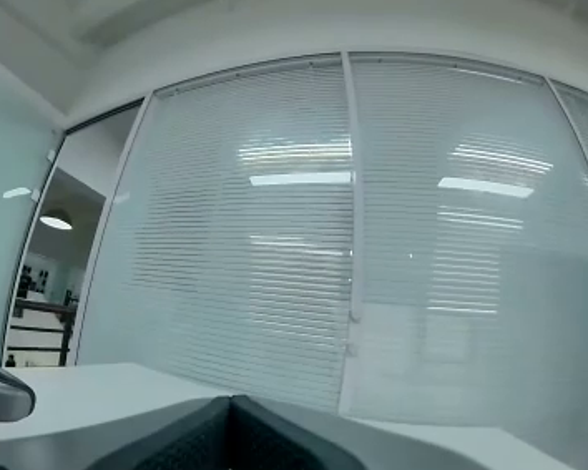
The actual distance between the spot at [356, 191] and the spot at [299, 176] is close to 20.7 cm.
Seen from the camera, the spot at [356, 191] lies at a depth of 85.3 cm.
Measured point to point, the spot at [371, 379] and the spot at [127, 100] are 198.9 cm apart.
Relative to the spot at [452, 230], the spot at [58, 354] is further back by 93.3 cm.
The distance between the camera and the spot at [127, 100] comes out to 136.5 cm.
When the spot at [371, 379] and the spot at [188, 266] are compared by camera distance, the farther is the spot at [188, 266].
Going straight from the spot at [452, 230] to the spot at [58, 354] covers 334.1 cm.
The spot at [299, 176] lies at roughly 92.6 cm from the camera.
